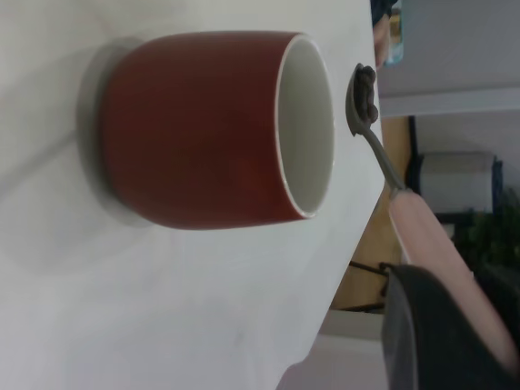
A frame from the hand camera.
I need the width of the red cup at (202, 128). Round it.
11 centimeters
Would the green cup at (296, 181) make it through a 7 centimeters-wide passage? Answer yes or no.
No green cup in this image
